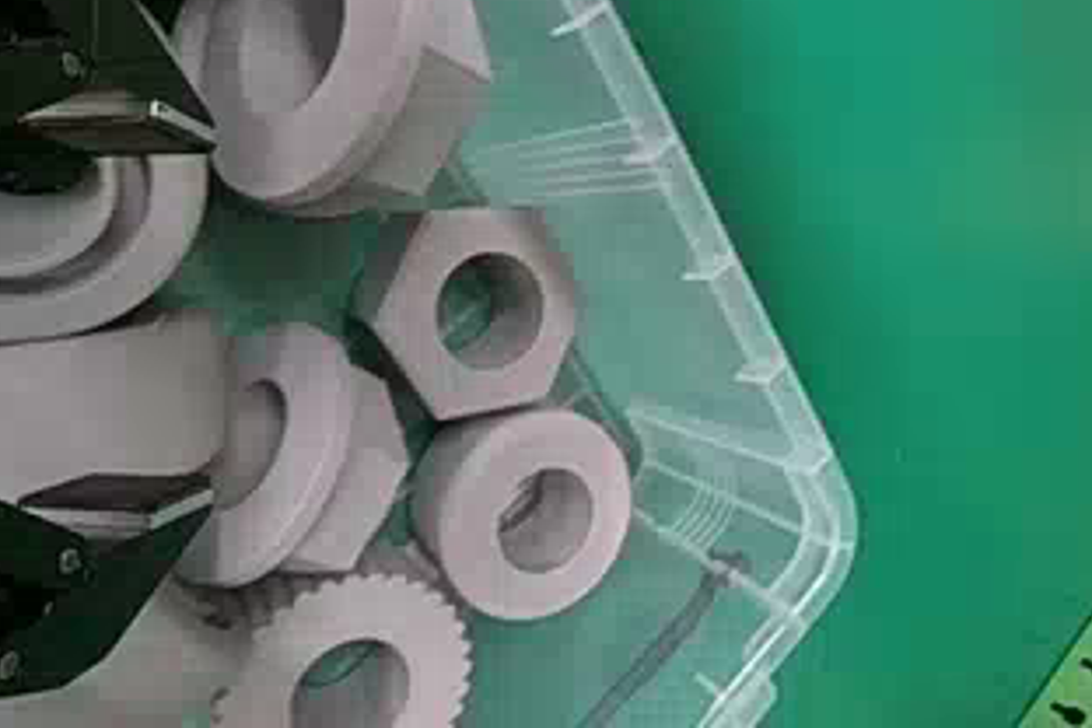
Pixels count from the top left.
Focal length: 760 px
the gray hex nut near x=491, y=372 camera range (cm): 32.2
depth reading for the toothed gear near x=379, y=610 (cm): 30.8
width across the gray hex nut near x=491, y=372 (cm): 9.4
